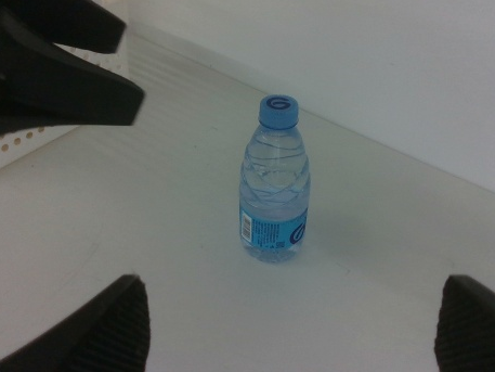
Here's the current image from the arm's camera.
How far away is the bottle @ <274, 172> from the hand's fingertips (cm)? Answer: 29
